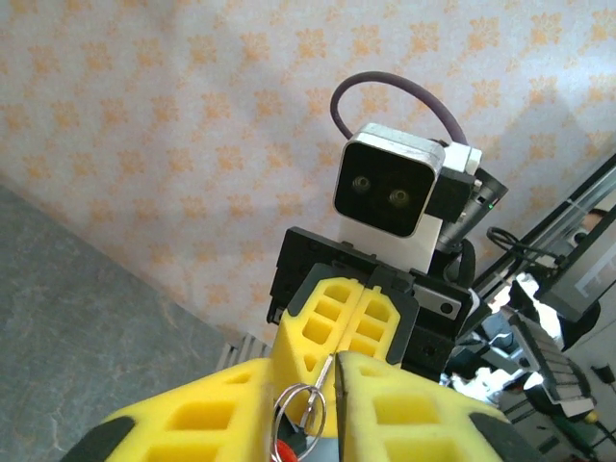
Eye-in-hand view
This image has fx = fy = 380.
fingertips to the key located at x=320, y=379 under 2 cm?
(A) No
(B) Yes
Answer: A
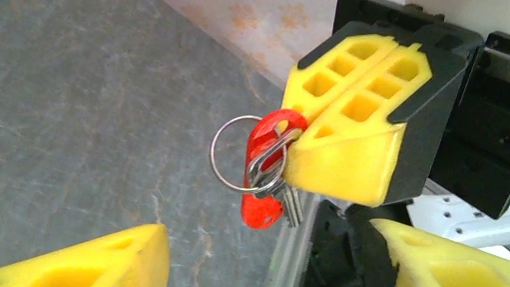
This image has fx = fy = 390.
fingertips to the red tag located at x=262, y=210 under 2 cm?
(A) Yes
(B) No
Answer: B
